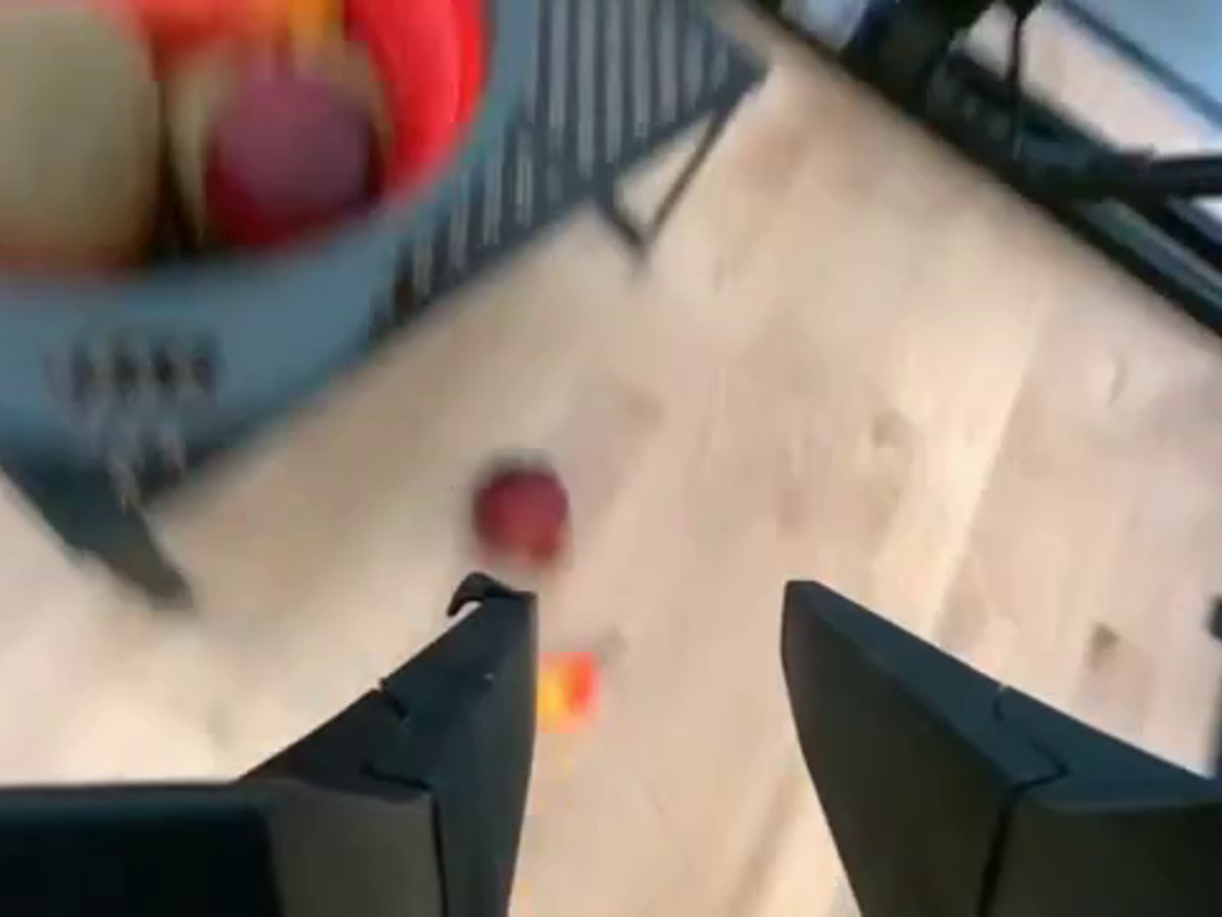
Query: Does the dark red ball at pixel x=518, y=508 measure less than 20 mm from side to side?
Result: no
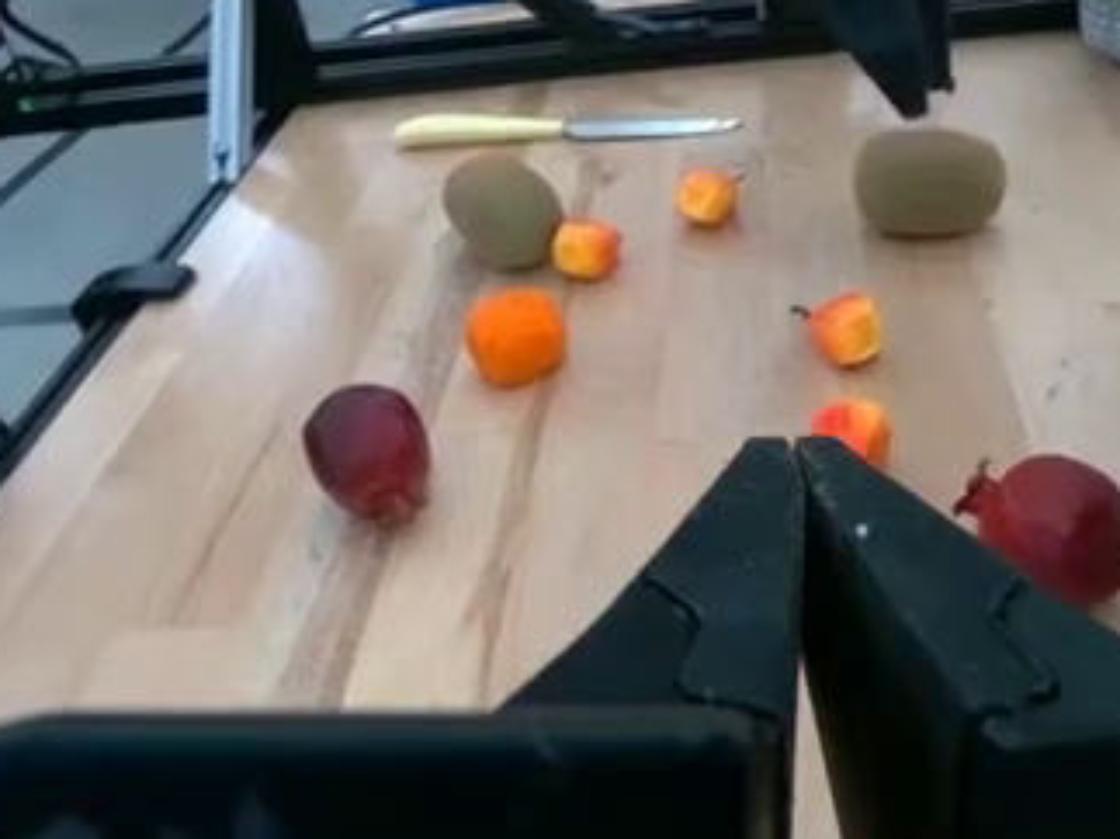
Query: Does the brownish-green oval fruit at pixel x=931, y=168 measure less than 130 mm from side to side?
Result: yes
